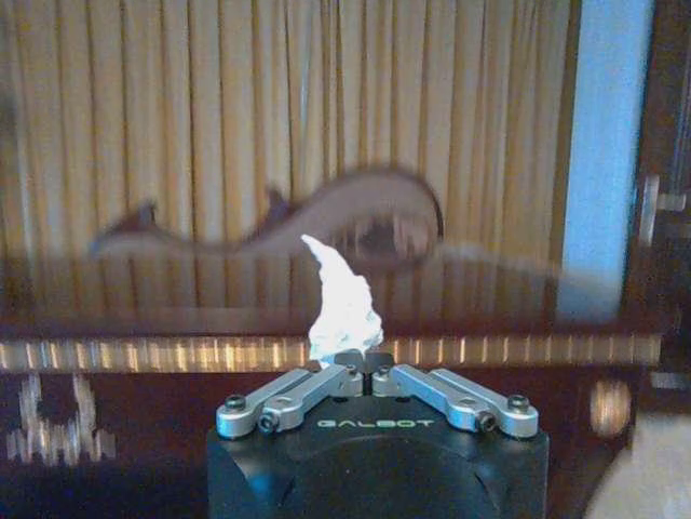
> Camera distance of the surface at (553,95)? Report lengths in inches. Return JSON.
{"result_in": 100.3}
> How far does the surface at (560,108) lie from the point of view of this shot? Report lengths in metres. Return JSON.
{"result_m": 2.553}
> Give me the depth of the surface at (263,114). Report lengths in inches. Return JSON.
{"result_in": 94.6}
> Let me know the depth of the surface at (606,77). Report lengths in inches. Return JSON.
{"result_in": 76.0}
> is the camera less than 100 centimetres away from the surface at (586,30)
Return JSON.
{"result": false}
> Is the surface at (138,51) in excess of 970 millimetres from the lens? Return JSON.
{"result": true}
